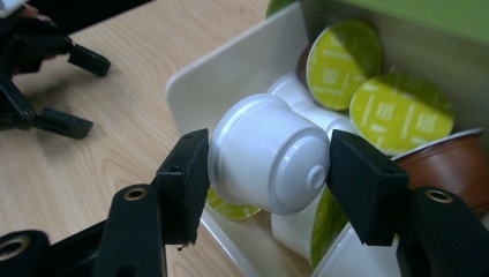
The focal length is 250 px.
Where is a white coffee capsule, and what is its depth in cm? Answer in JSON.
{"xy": [268, 152], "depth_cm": 8.4}
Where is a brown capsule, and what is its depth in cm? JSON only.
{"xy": [444, 164], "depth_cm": 10.3}
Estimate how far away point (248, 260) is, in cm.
16.5
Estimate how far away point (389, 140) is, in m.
0.140
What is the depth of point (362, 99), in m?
0.152
